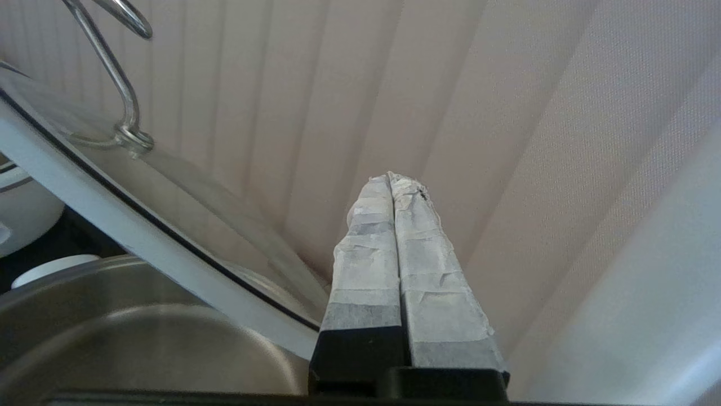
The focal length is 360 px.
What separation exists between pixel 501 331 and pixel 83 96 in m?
0.792

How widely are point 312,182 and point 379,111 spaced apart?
12.3cm

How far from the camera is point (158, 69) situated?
0.524 metres

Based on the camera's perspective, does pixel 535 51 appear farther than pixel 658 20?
Yes

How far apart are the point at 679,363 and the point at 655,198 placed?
12.8cm

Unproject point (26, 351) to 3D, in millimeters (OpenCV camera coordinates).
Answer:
(-327, 143, 353)

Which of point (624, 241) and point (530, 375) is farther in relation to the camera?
point (530, 375)

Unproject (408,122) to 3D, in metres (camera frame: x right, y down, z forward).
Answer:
(0.043, -0.075, 0.333)

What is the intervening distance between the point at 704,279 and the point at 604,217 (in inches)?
2.78

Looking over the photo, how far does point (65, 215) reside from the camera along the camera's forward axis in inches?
22.99

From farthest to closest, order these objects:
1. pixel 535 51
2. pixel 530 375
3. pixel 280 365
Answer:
pixel 280 365 > pixel 530 375 > pixel 535 51

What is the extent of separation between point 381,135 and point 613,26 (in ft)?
0.635

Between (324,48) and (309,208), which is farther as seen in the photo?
(309,208)

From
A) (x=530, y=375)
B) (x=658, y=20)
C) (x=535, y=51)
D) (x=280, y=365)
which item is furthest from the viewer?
(x=280, y=365)

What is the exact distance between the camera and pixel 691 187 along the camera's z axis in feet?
0.769

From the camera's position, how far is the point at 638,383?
0.284m

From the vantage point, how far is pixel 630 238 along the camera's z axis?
0.261m

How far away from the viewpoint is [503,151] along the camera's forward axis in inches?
11.57

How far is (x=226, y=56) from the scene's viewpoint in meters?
0.440

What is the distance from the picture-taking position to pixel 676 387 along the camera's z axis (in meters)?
0.271

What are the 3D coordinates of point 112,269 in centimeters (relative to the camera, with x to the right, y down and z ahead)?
(-27.5, 7.2, 40.0)

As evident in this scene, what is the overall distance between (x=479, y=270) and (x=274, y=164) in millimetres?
267

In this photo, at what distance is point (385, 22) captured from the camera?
31.9cm
